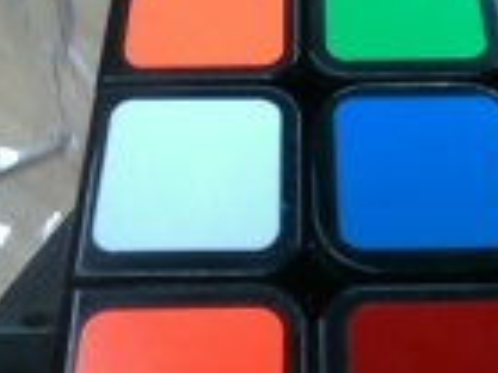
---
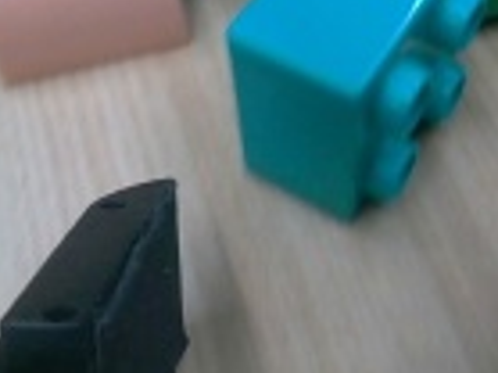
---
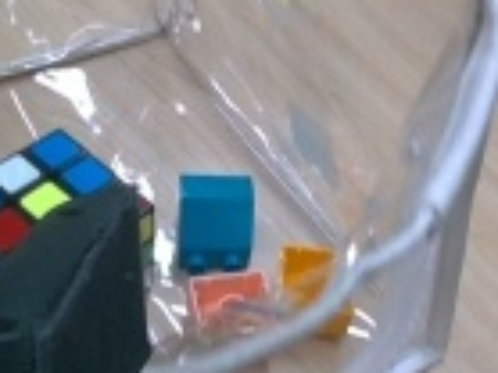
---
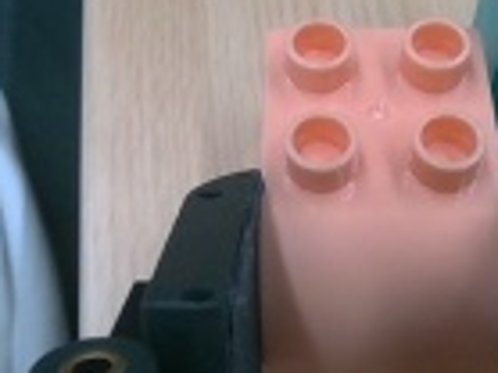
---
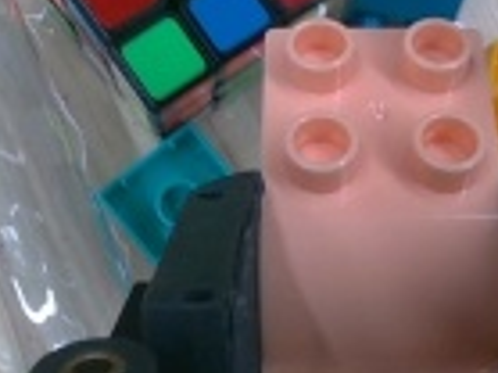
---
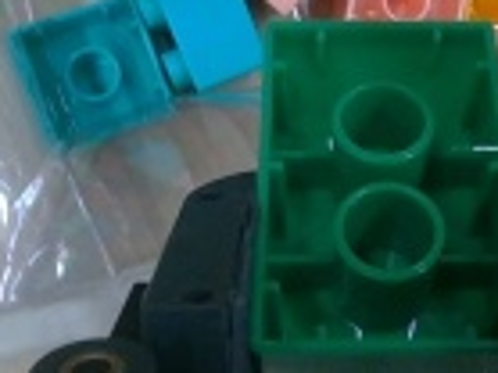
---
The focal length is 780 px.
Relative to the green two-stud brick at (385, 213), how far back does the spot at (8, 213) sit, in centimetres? 12.5cm
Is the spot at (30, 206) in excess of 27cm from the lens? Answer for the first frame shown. yes
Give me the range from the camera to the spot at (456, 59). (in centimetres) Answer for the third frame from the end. 8.6cm
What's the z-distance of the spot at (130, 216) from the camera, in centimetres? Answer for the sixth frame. 22.0cm
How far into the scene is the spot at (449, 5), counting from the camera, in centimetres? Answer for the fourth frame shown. 14.0cm
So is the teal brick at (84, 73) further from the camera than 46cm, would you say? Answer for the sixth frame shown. no
